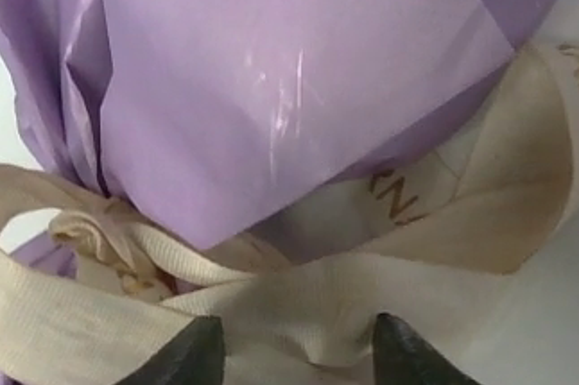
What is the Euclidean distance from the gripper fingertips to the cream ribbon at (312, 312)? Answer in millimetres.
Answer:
8 millimetres
